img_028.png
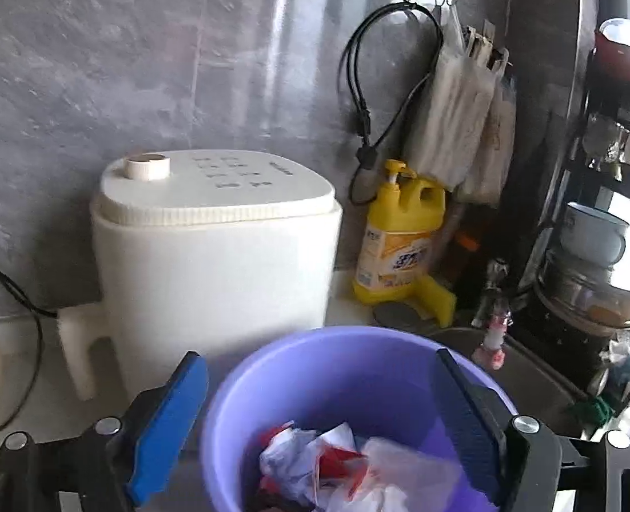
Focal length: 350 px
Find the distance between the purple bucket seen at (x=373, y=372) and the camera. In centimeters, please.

Roughly 26.6 centimeters.

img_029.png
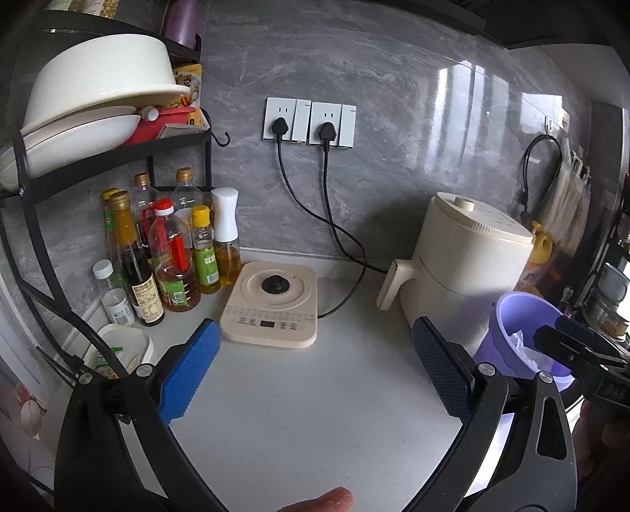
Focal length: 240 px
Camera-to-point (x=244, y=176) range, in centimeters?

Roughly 47.4 centimeters from the viewpoint.

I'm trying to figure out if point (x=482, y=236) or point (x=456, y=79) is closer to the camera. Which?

The closer one is point (x=482, y=236).

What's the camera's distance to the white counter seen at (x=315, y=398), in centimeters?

It's about 31.0 centimeters away.

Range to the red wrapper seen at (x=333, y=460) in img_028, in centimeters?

Approximately 19.8 centimeters.

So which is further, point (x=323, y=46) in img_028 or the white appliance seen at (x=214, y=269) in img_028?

Point (x=323, y=46) in img_028 is further away.

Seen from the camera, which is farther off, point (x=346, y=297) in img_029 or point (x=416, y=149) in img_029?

Point (x=346, y=297) in img_029 sits farther back.

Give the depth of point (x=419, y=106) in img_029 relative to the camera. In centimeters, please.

That's 39.3 centimeters.

